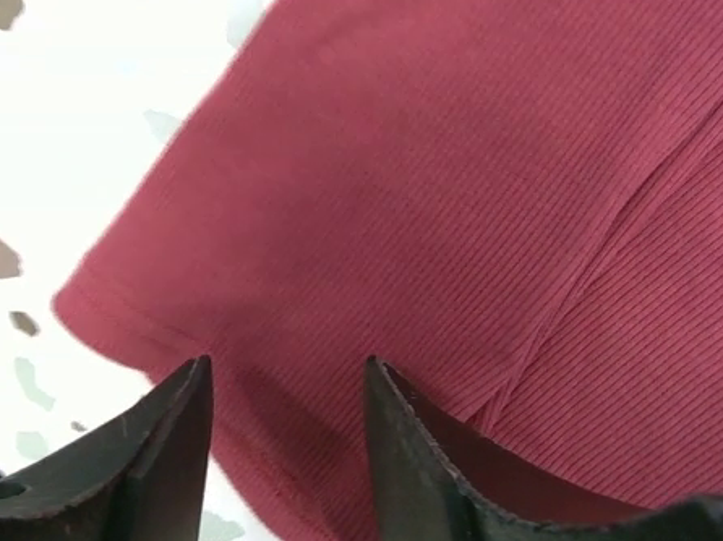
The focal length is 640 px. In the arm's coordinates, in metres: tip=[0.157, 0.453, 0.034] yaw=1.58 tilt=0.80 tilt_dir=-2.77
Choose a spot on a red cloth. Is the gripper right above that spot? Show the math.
Red cloth: pixel (493, 159)
Spot straight below the gripper: (298, 365)
Error right in the image ≈ 0.043 m
Error up in the image ≈ 0.050 m
Image right, in the arm's axes = (cos(yaw), sin(yaw)) = (cos(1.58), sin(1.58)) = (-0.009, 1.000)
Image up, in the arm's axes = (-sin(yaw), cos(yaw)) = (-1.000, -0.009)
Move = error right × image right + error up × image up = 0.043 × (-0.009, 1.000) + 0.050 × (-1.000, -0.009) = (-0.050, 0.043) m
New position = tip + move = (0.157, 0.453) + (-0.050, 0.043) = (0.107, 0.496) m
Distance to move = √((-0.050)² + 0.043²) = 0.066 m
Lined up (within 0.02 m)? 0.066 ≥ 0.02, so no
